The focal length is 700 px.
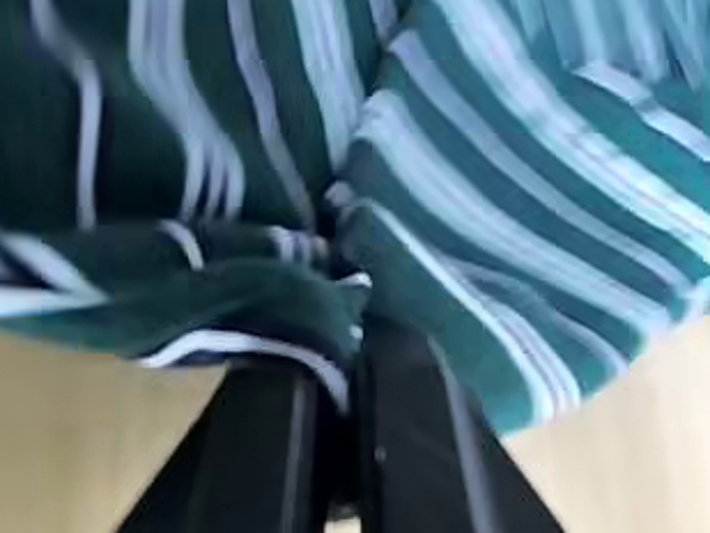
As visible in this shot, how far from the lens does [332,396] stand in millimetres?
75

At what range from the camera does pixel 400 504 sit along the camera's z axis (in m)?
0.062

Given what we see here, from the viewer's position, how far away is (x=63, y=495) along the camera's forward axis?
11.5cm

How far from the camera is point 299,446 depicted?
0.068m

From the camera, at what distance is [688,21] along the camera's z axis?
0.259 m

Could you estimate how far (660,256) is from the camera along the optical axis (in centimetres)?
19.8

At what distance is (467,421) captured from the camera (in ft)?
0.231

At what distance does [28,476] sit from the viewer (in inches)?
4.41

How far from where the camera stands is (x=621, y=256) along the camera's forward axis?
18.9cm
